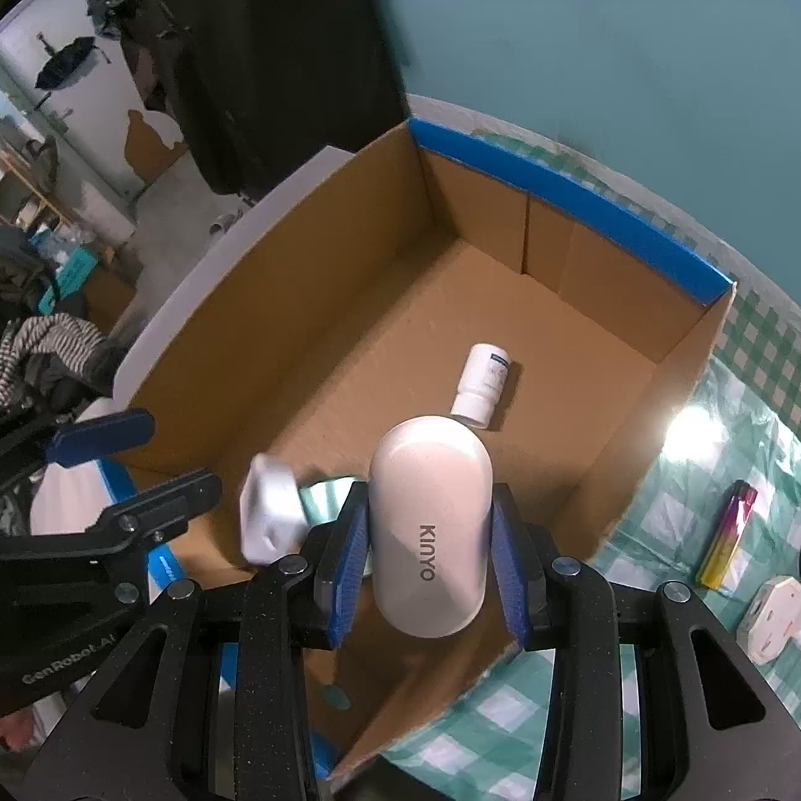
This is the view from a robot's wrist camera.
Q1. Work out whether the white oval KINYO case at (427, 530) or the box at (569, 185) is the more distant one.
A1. the box

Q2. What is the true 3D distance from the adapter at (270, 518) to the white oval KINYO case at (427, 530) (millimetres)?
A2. about 124 millimetres

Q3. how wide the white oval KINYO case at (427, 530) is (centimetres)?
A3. about 3.4 centimetres

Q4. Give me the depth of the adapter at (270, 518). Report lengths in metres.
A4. about 0.186 metres

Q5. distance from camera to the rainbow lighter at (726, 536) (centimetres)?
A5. about 18.7 centimetres

